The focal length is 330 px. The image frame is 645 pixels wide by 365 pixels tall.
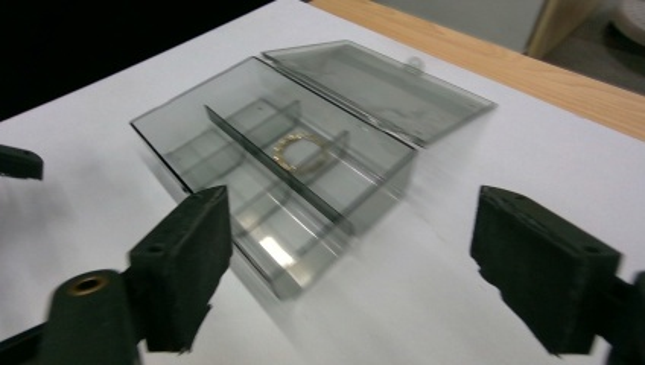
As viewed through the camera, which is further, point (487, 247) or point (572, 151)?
point (572, 151)

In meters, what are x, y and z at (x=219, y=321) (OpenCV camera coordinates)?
(-0.061, 0.083, 0.197)

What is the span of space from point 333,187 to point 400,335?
111mm

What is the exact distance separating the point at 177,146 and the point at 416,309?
235 millimetres

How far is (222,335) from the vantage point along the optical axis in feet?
0.631

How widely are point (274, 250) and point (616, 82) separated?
62.20 inches

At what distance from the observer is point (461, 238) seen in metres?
0.217

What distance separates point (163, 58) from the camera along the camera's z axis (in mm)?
398

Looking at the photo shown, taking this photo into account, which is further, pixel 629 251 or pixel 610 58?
pixel 610 58

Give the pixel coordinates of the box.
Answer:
(305, 160)

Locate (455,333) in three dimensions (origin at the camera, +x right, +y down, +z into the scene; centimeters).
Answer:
(7.4, 8.3, 18.1)

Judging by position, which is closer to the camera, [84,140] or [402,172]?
[402,172]

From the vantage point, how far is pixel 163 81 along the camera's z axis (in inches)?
14.49

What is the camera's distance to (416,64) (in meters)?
0.335

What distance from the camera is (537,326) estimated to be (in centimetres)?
7.4

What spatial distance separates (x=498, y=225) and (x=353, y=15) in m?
0.454

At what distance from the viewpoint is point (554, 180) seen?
9.42 inches

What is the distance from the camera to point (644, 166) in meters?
0.240
